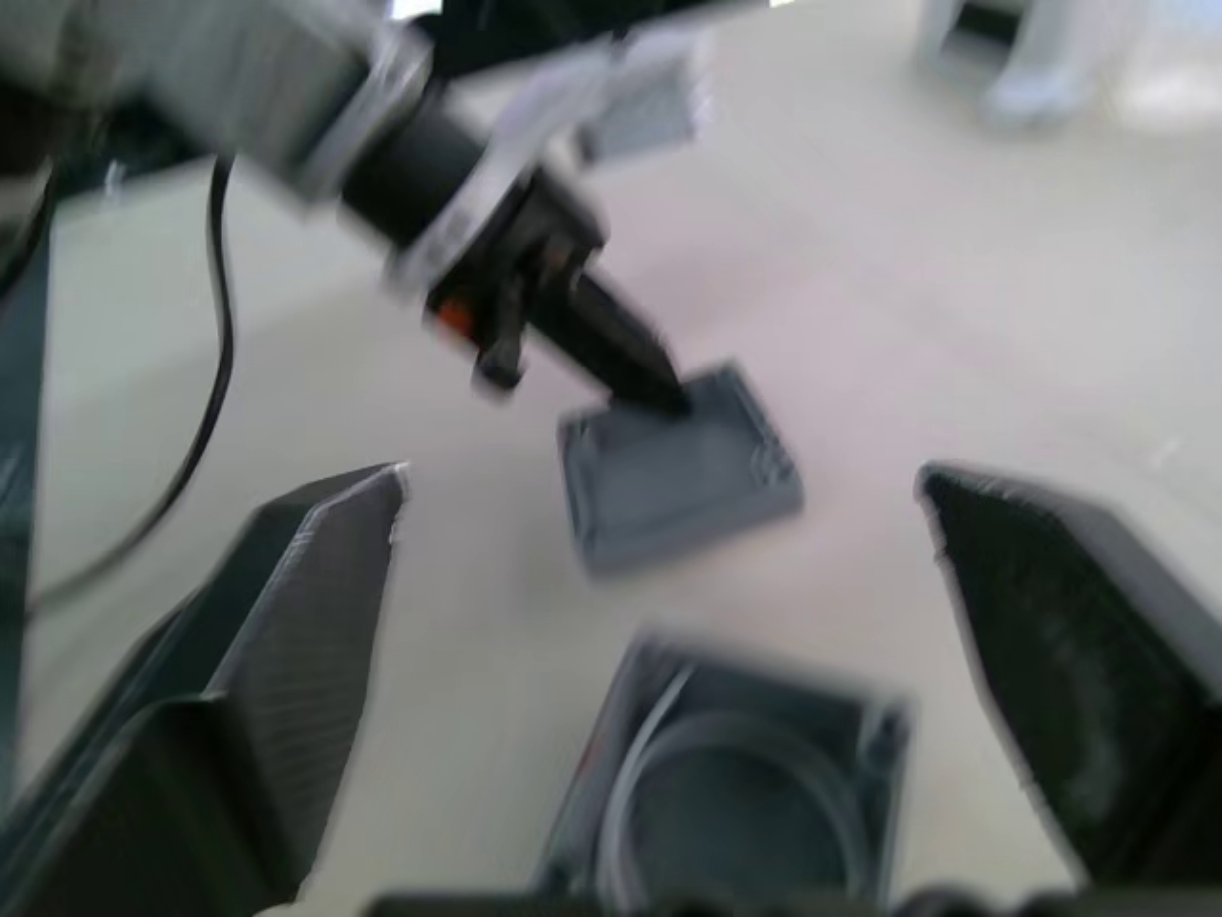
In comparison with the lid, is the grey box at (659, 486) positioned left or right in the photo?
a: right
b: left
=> b
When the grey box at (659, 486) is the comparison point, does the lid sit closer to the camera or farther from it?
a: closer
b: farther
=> a
